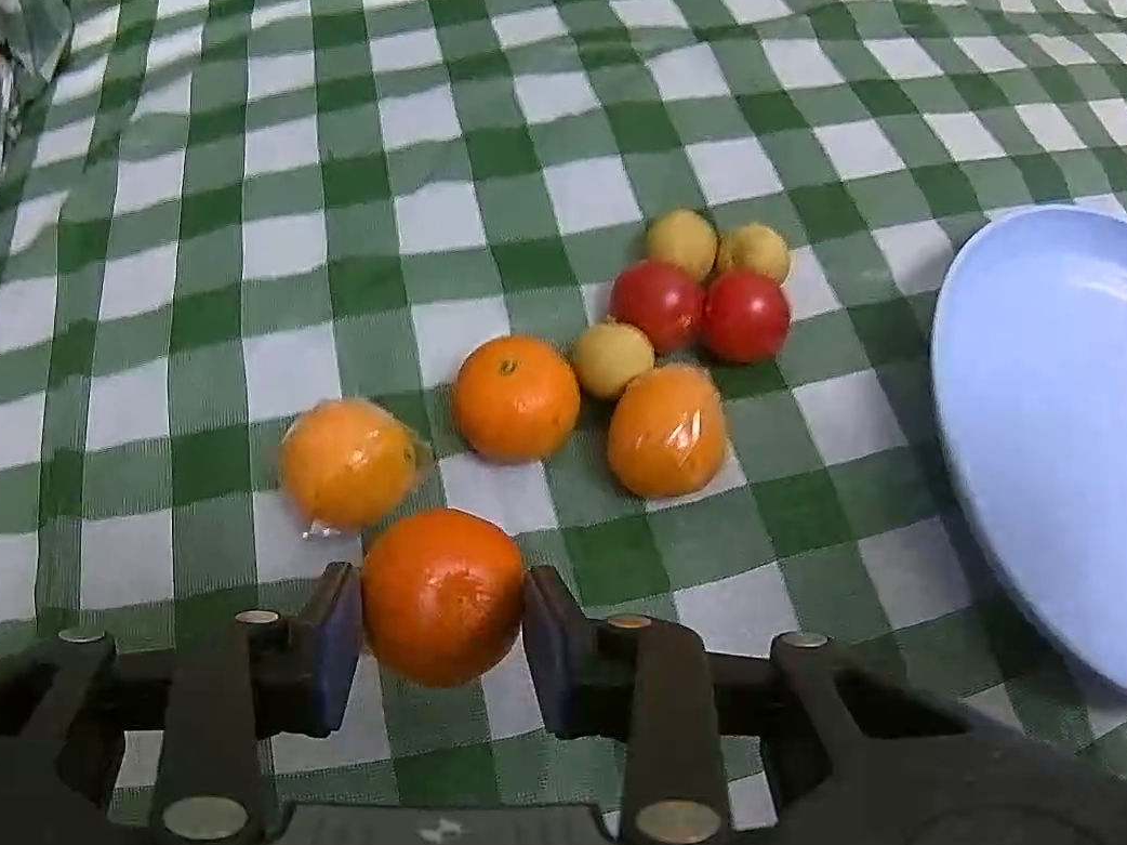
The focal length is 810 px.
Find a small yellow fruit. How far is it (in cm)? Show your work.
Pixel: (681, 235)
Edge pixels: (652, 224), (715, 256)
Span in pixels = √((715 − 652)² + (256 − 224)²) = 71 px
Real span ≈ 2.6 cm
Distance = focal length × real span ÷ span in pixels = 810 × 2.6 ÷ 71 = 29.7 cm
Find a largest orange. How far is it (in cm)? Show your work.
Pixel: (441, 582)
Edge pixels: (442, 509), (442, 686)
Span in pixels = 686 − 509 = 177 px
Real span ≈ 3.6 cm
Distance = focal length × real span ÷ span in pixels = 810 × 3.6 ÷ 177 = 16.5 cm
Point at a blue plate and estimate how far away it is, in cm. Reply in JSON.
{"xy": [1126, 514], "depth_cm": 20.7}
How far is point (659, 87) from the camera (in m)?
0.340
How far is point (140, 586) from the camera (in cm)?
24.1
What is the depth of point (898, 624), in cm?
20.8
